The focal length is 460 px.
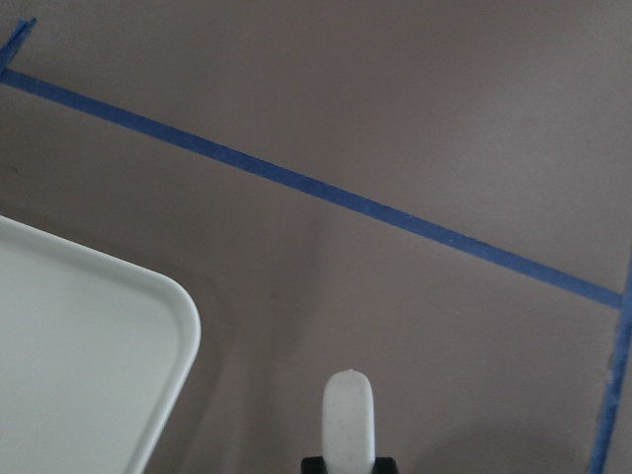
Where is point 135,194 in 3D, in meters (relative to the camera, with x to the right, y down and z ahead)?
(-0.098, -0.025, 0.248)

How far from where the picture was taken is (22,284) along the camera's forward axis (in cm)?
22.8

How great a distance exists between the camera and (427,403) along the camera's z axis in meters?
0.236

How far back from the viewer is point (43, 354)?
222mm

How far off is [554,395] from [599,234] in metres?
0.099

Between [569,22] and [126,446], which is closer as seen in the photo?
[126,446]

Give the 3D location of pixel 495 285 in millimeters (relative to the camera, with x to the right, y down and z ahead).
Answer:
(99, 26, 256)

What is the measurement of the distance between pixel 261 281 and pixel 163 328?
0.054m

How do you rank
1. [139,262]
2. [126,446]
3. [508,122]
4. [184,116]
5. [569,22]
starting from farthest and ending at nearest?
1. [569,22]
2. [508,122]
3. [184,116]
4. [139,262]
5. [126,446]

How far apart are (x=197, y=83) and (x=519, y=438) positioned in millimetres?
263

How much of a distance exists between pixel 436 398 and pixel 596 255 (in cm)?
12.8

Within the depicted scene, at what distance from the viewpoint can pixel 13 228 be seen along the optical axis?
22.9 centimetres

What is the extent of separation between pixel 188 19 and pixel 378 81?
0.121m

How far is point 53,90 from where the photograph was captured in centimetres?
25.8

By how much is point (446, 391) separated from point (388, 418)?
1.34 inches

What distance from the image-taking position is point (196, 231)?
246mm

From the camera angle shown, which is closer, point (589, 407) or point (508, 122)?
point (589, 407)

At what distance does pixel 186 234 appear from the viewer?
0.804ft

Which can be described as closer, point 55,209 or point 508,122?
point 55,209

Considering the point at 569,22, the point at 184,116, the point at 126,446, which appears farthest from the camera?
the point at 569,22

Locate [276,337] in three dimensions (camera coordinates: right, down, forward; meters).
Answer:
(-0.020, 0.050, 0.235)

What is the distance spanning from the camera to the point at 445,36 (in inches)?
11.58

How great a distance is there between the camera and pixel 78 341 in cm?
22.4
